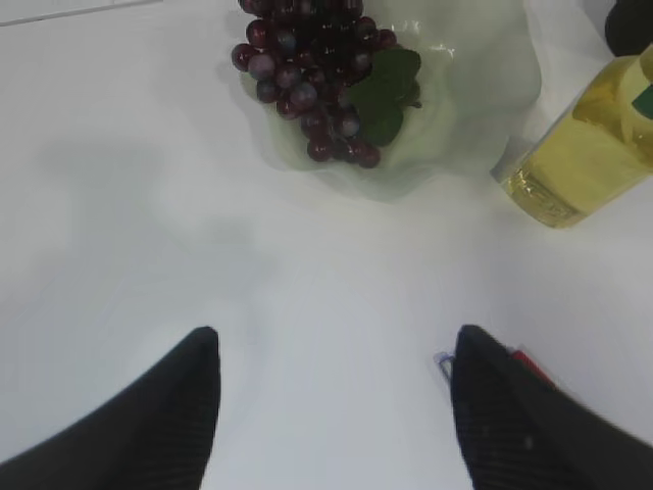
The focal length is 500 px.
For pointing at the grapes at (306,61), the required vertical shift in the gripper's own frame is up.
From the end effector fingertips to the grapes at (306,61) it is 11.3 in.
